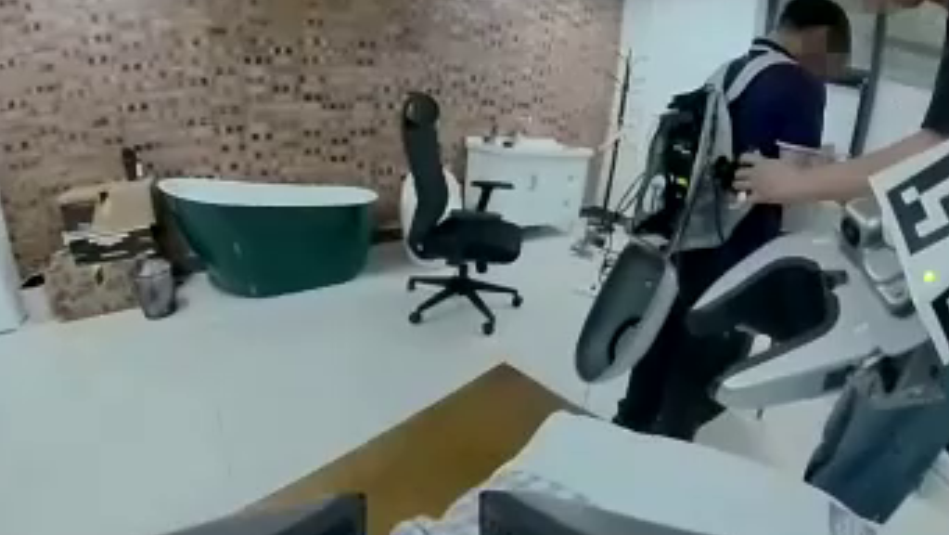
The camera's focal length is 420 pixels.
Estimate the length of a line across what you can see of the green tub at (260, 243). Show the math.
Actual size ≈ 108.6 cm
Opposite edges: (185, 235), (368, 246)
Size in the image = √((368 - 185)² + (246 - 235)²) = 183 px
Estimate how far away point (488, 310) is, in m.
2.220
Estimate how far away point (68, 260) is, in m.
1.940
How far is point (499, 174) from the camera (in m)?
3.331
